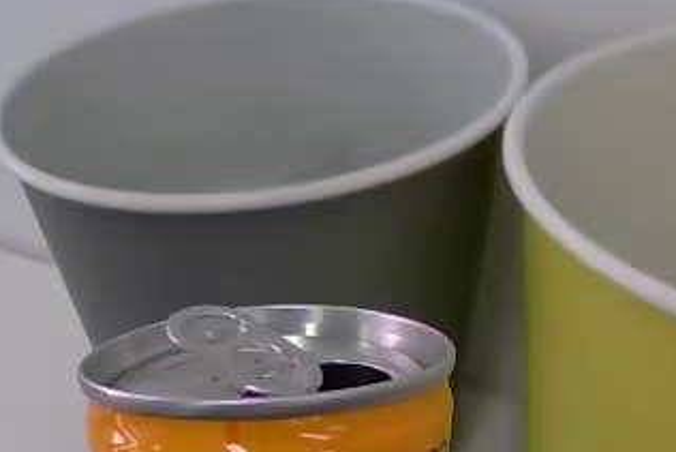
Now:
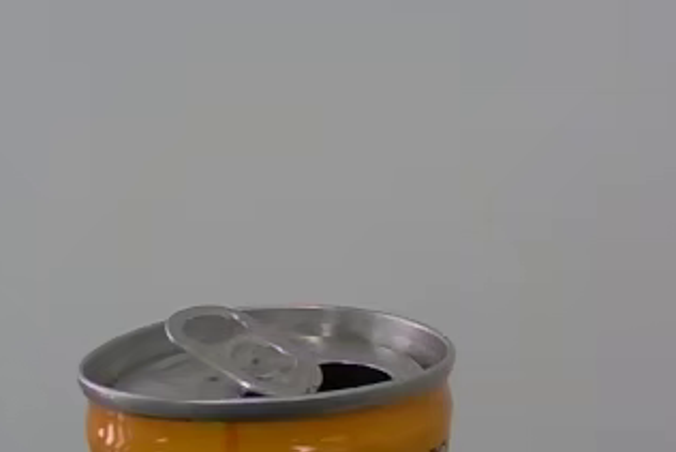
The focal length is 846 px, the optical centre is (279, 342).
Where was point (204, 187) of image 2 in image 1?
out of view
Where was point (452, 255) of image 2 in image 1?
out of view
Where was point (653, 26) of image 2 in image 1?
out of view
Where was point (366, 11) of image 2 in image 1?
out of view
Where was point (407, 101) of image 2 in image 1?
out of view
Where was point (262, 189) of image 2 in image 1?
out of view
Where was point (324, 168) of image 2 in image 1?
out of view
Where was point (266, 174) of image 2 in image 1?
out of view
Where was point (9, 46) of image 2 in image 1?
out of view
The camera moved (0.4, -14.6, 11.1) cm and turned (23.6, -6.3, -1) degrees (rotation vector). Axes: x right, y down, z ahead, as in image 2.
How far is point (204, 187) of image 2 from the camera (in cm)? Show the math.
Match in image 1: out of view, so can't triangulate
Depth by eye ≈ 31.9 cm
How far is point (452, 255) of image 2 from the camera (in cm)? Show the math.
Match in image 1: out of view, so can't triangulate
Depth by eye ≈ 26.8 cm
